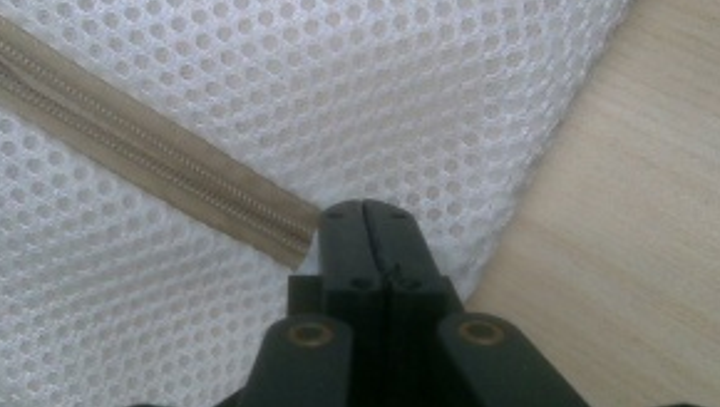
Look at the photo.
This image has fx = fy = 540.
- How far does the tan zipper at pixel (98, 137) lie from the point of view of this shot?
[a] 19.7 cm
[b] 9.6 cm
- b
- What distance is there between the spot at pixel (90, 251) and the tan zipper at pixel (98, 137)?
[a] 4.6 cm
[b] 2.1 cm
- b
- How much distance separates the camera from the spot at pixel (319, 102)?
[a] 5.7 cm
[b] 9.6 cm
- b
- How far away does the spot at pixel (696, 393) sit from the point where this was shot?
[a] 4.9 cm
[b] 10.2 cm
[c] 1.1 cm
[d] 2.3 cm
- b
- What's the distance to the spot at pixel (664, 70) from the camera position?
[a] 2.9 cm
[b] 4.5 cm
[c] 6.9 cm
[d] 10.8 cm
- d
